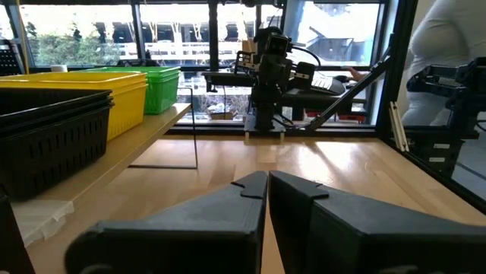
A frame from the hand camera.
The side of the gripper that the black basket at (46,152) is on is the left.
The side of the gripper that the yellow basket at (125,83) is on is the left.
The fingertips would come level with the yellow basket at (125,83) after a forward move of 207 mm.
